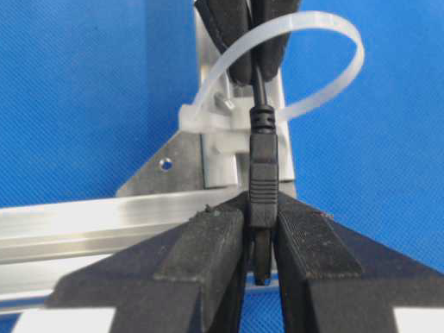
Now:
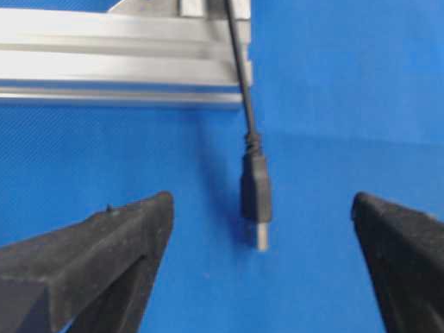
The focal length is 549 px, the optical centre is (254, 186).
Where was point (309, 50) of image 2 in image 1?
[378, 197]
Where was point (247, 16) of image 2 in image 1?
[291, 177]
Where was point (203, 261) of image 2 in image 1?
out of view
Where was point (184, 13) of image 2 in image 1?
[209, 183]
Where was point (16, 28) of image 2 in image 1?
[2, 231]
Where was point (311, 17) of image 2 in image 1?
[375, 155]
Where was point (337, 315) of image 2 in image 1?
out of view
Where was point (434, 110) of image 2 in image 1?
out of view
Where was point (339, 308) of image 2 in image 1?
out of view
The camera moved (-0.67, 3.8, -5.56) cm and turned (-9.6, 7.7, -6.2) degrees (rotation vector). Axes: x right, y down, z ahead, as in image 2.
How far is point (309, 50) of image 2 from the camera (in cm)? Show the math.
In image 1: (378, 197)
Lens distortion: small
With the camera's turn undone = (378, 197) rotated by (9.6, -7.7, 6.2) degrees = (306, 114)
Parallax in y = 114 - 50 = 64 px
Pixels from centre = 114 - 186 = -72 px
Depth = (focal length * move down - pixels from centre * move ahead) / parallax = (549 * 3.8 - (-72) * (-5.56)) / 64 = (2086.2 - 400.32) / 64 = 1685.88 / 64 = 26.3 cm
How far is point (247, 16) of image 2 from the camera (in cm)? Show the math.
In image 1: (291, 177)
Lens distortion: small
With the camera's turn undone = (291, 177) rotated by (9.6, -7.7, 6.2) degrees = (223, 84)
Parallax in y = 84 - 16 = 68 px
Pixels from centre = 84 - 186 = -102 px
Depth = (focal length * move down - pixels from centre * move ahead) / parallax = (549 * 3.8 - (-102) * (-5.56)) / 68 = (2086.2 - 567.12) / 68 = 1519.08 / 68 = 22.3 cm
